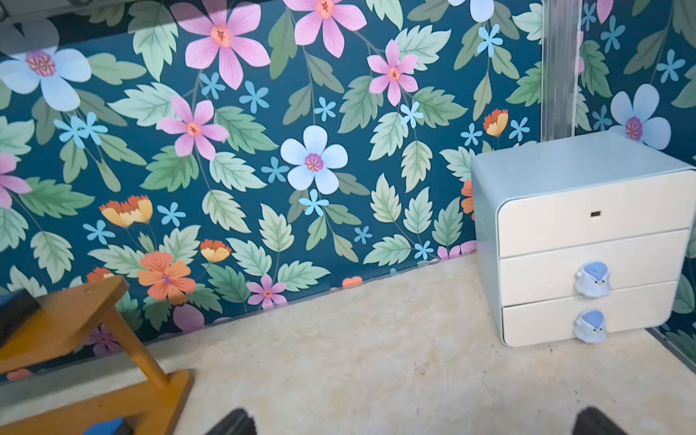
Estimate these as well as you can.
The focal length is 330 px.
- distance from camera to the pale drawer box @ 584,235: 251 mm
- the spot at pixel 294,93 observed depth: 444 mm
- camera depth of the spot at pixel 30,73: 447 mm
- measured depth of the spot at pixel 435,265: 482 mm
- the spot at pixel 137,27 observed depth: 425 mm
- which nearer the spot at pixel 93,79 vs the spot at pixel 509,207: the spot at pixel 509,207
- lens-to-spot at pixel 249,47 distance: 428 mm
